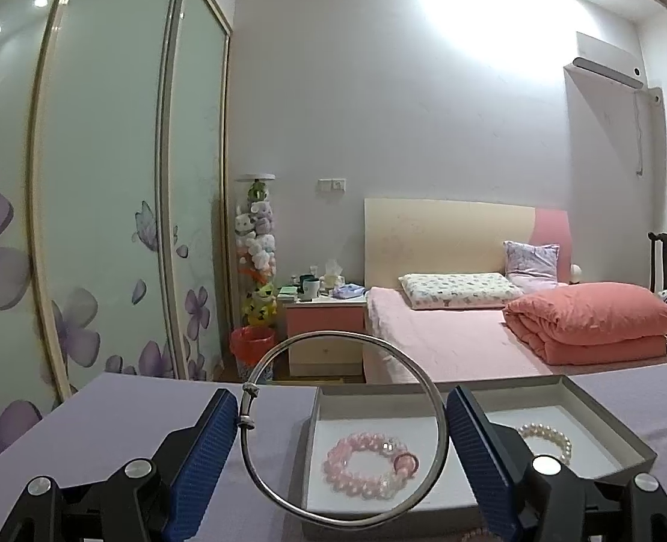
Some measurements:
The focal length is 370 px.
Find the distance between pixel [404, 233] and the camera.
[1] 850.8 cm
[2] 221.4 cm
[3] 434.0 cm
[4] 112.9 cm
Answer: 2
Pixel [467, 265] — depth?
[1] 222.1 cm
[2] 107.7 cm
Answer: 1
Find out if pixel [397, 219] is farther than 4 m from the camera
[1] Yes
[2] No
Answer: 2
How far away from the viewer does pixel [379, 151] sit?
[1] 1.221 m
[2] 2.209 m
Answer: 2
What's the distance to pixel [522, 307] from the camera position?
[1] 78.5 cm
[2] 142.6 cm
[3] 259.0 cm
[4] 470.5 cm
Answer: 2
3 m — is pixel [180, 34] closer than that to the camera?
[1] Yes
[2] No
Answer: 1
